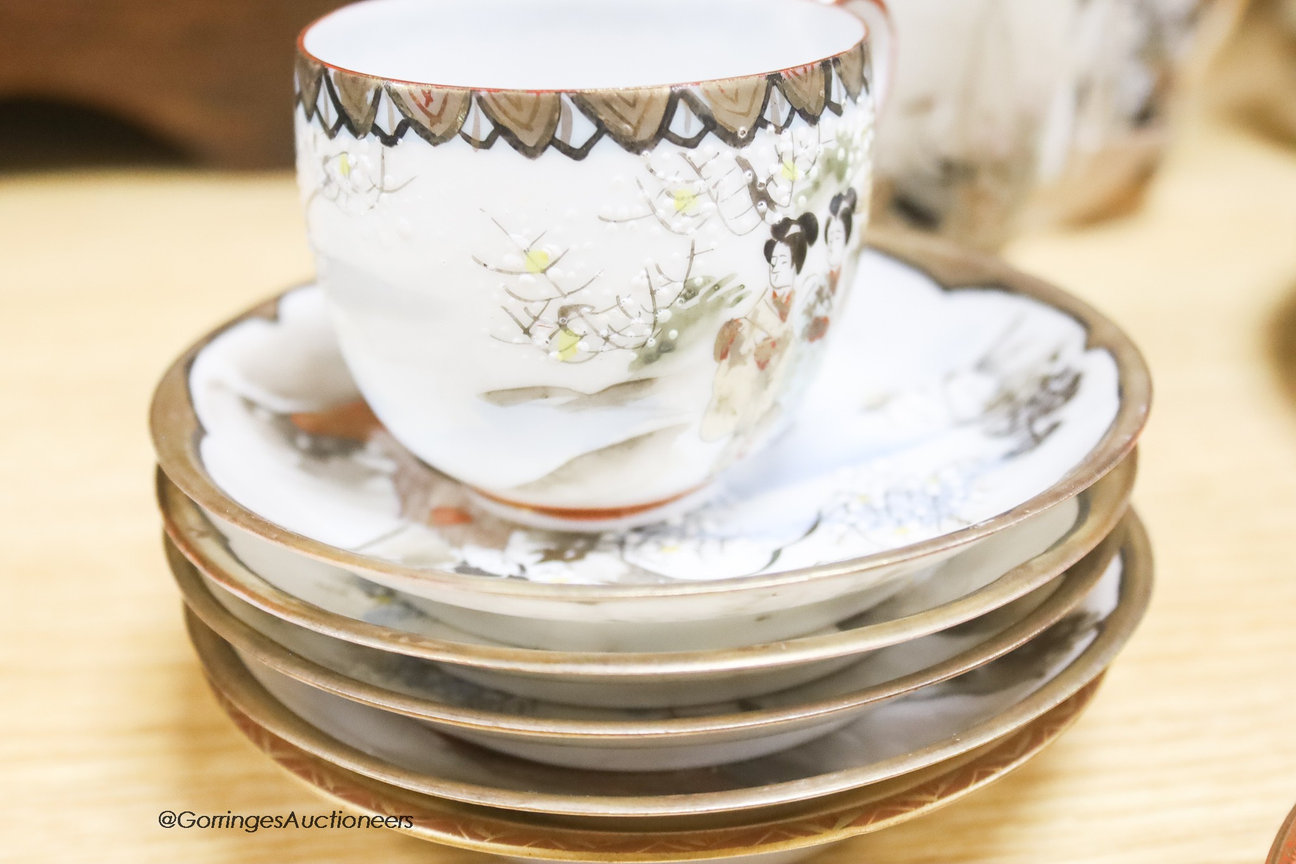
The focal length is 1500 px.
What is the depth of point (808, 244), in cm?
18.5
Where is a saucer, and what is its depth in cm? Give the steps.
Position in the image: (790, 518)
Edge pixels: (199, 503), (1140, 425)
Span in the image = √((1140 − 199)² + (503 − 425)²) = 944 px
Physical span ≈ 13.0 cm
Distance from the camera = focal length × physical span / span in the image = 1500 × 13.0 / 944 = 20.7 cm
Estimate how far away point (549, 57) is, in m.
0.24
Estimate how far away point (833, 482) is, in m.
0.21
